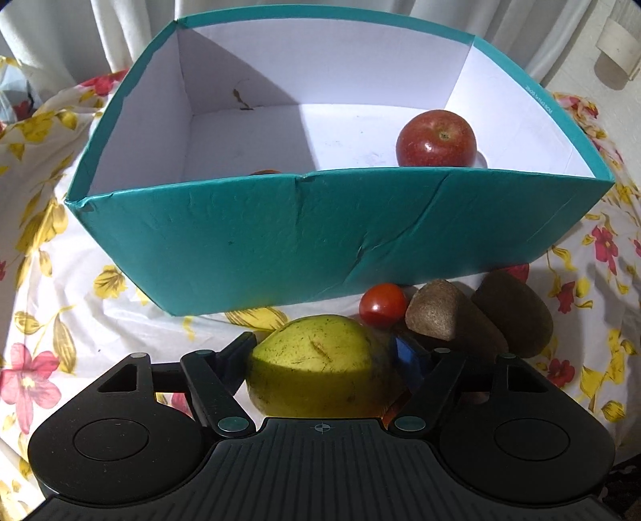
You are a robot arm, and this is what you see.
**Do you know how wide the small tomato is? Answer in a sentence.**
To fit around the small tomato, the fingers should spread 1.1 inches.

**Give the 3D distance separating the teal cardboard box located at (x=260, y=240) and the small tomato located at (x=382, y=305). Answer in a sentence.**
The actual distance between the teal cardboard box and the small tomato is close to 3.3 inches.

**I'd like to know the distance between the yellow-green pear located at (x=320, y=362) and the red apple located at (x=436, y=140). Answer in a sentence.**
The distance of the yellow-green pear from the red apple is about 7.0 inches.

